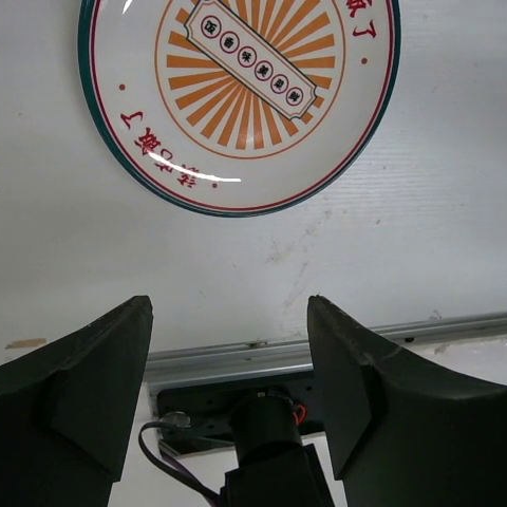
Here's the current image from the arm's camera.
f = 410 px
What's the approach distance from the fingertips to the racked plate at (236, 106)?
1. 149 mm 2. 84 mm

1

